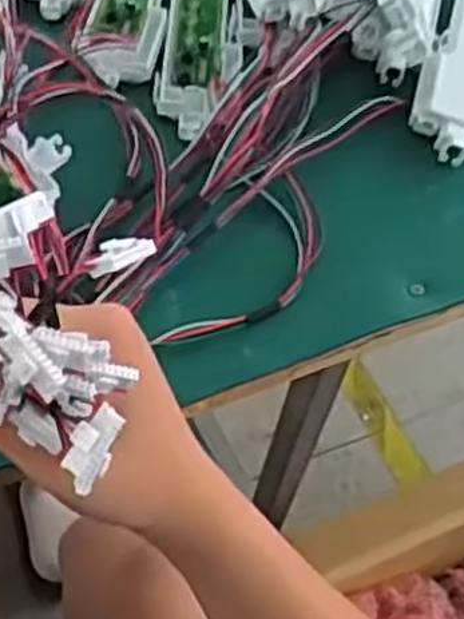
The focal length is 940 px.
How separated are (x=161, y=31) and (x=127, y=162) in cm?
9.9

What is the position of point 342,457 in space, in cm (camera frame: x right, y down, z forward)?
(14.2, 19.3, 122.5)

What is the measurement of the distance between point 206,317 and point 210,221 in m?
0.052

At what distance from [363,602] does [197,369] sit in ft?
1.642

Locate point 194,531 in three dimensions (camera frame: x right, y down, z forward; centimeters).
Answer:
(-1.5, 9.1, 37.8)

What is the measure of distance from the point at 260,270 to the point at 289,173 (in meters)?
0.061

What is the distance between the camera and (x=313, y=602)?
0.391 meters

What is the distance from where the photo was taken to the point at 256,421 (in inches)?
41.40

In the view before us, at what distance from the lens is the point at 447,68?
0.546 meters

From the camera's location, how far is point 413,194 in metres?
0.510

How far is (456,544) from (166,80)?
510 mm

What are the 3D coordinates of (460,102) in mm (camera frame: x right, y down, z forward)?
(124, -113, 538)

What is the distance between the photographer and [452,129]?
52.5cm

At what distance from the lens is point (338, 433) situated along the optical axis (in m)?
1.245

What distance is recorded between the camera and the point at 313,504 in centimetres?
118.6

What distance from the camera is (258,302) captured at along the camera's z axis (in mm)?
461

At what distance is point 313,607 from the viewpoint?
1.278ft

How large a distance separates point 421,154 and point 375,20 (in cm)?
7.6
